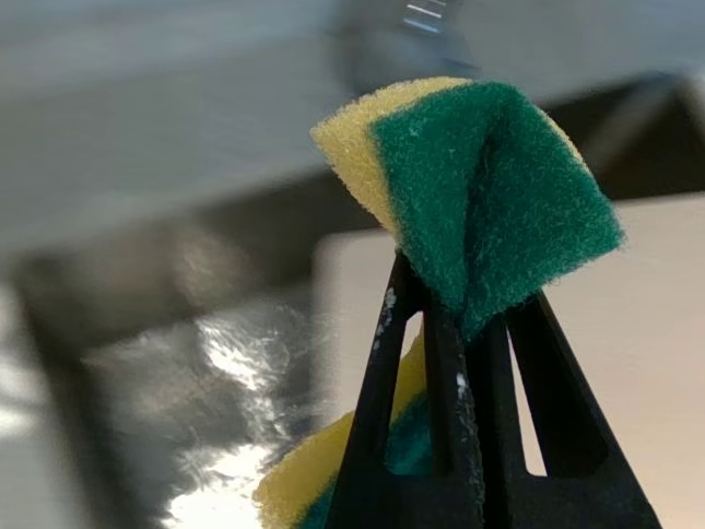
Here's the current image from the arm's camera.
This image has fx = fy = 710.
> Depth estimate for the spot at 451,116, please. (in metres) Answer in a sentence.
The range from the camera to the spot at 451,116 is 0.094 m.
> How much distance separates the camera from the sponge located at 471,177 (metres)? Answer in a sentence.
In camera coordinates, the sponge located at 471,177 has a depth of 0.096 m.
> Check: the spot at 493,206 nearer than 0.062 m to camera?
no
> Which is the more faraway one, the spot at 469,62 or the spot at 438,171? Answer in a sentence.
Ranking the spot at 469,62 and the spot at 438,171 by depth, the farther comes out as the spot at 469,62.
> Determine the distance from the sponge located at 471,177 to the spot at 438,171. (in metres) Answer in a sentence.
The sponge located at 471,177 and the spot at 438,171 sit about 0.005 m from each other.
